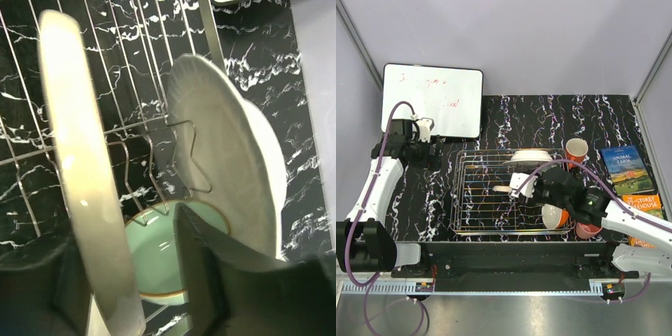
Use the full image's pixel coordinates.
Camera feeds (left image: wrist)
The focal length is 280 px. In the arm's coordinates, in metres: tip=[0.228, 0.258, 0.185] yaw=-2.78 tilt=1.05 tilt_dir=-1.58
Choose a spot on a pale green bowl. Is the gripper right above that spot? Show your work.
Pale green bowl: at (159, 263)
Going straight down, the gripper lands at: (54, 199)
Offset right in the image ≈ 0.070 m
Offset up in the image ≈ -0.058 m
Image right, in the arm's axes = (cos(yaw), sin(yaw)) = (cos(-2.78), sin(-2.78)) = (-0.935, -0.354)
Image up, in the arm's axes = (-sin(yaw), cos(yaw)) = (0.354, -0.935)
Move = offset right × image right + offset up × image up = 0.070 × (-0.935, -0.354) + (-0.058) × (0.354, -0.935) = (-0.086, 0.029) m
New position = tip + move = (0.228, 0.258) + (-0.086, 0.029) = (0.142, 0.287) m
Length of the move = √((-0.086)² + 0.029²) = 0.091 m
Lined up (within 0.02 m)? 0.091 ≥ 0.02, so no
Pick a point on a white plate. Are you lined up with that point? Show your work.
White plate: at (229, 162)
Going straight down, the gripper lands at: (54, 199)
Offset right in the image ≈ 0.097 m
Offset up in the image ≈ 0.031 m
Image right, in the arm's axes = (cos(yaw), sin(yaw)) = (cos(-2.78), sin(-2.78)) = (-0.935, -0.354)
Image up, in the arm's axes = (-sin(yaw), cos(yaw)) = (0.354, -0.935)
Move = offset right × image right + offset up × image up = 0.097 × (-0.935, -0.354) + 0.031 × (0.354, -0.935) = (-0.080, -0.063) m
New position = tip + move = (0.228, 0.258) + (-0.080, -0.063) = (0.148, 0.195) m
Length of the move = √((-0.080)² + (-0.063)²) = 0.102 m
Lined up (within 0.02 m)? 0.102 ≥ 0.02, so no
